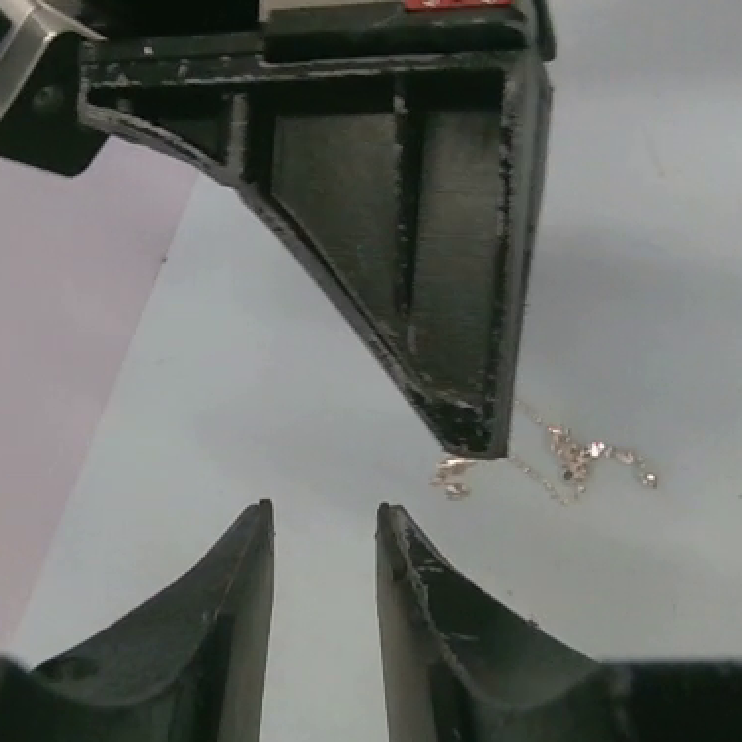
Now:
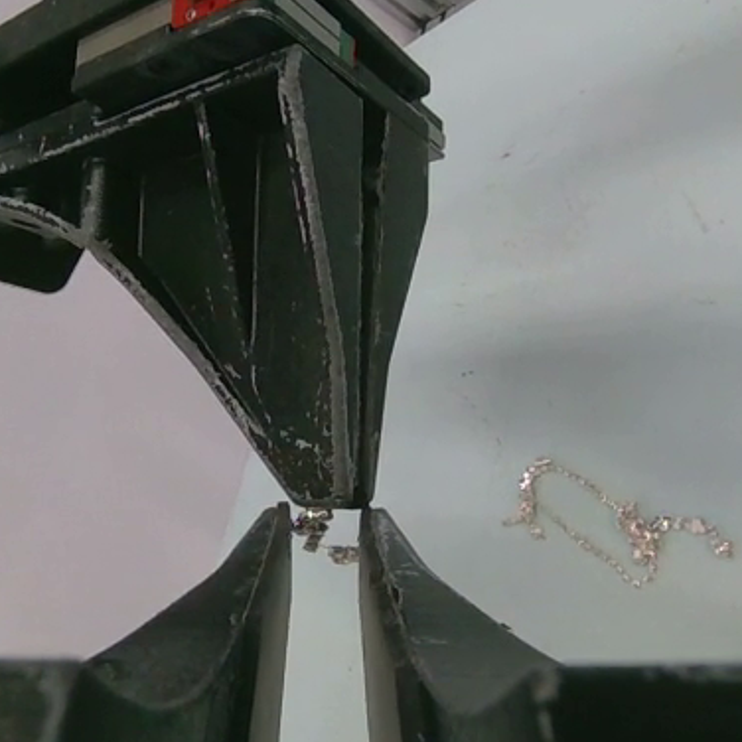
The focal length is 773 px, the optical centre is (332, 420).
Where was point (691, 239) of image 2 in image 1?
[647, 182]
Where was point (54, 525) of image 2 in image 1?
out of view
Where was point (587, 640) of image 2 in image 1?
[512, 549]
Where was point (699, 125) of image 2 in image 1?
[667, 66]
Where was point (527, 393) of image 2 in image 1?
hidden
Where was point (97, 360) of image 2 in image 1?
out of view
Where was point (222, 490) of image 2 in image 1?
[106, 361]
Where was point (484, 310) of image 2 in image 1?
hidden
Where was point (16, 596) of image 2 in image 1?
out of view
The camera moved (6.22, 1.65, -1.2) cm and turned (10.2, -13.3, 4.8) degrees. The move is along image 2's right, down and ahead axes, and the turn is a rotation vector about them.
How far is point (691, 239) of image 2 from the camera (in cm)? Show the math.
Same point in image 1: (647, 182)
Lens distortion: small
Corrected for the turn = (647, 182) rotated by (-10.2, 13.3, -4.8) degrees = (844, 271)
Parallax in x = 844 - 691 = 153 px
Pixels from centre = 844 - 332 = 512 px
Depth = (focal length * move right - pixels from centre * move ahead) / parallax = (773 * 6.22 - 512 * (-1.2)) / 153 = (4808.06 - (-614.4)) / 153 = 5422.46 / 153 = 35.4 cm
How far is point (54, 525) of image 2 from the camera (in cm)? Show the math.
Same point in image 1: out of view, so can't triangulate
Depth: about 60.0 cm
